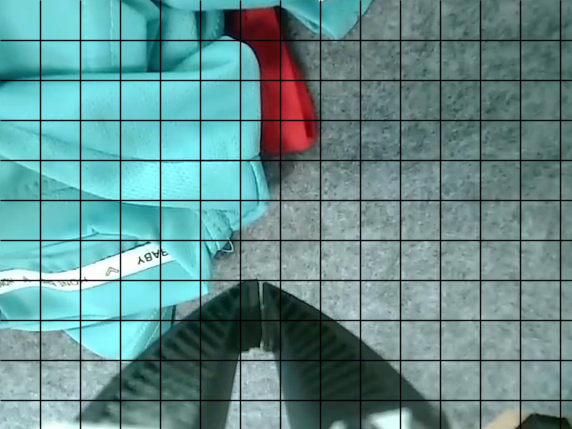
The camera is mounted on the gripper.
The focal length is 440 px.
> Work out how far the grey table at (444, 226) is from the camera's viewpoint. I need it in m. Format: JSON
{"result_m": 0.174}
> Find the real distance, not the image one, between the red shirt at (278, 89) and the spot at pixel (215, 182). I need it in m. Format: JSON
{"result_m": 0.044}
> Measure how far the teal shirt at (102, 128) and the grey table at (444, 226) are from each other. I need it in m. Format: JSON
{"result_m": 0.128}
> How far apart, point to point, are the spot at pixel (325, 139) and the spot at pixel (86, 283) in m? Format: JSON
{"result_m": 0.110}
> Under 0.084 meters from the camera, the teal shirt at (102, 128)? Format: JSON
{"result": false}
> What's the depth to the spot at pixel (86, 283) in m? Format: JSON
{"result_m": 0.174}
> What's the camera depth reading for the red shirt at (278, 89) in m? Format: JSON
{"result_m": 0.160}
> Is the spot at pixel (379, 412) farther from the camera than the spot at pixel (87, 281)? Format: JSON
{"result": false}
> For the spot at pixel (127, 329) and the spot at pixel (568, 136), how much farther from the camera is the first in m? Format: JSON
{"result_m": 0.035}
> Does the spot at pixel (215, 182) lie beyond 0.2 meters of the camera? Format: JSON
{"result": false}
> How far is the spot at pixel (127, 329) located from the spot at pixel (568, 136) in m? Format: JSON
{"result_m": 0.192}
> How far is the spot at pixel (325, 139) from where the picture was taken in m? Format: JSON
{"result_m": 0.174}
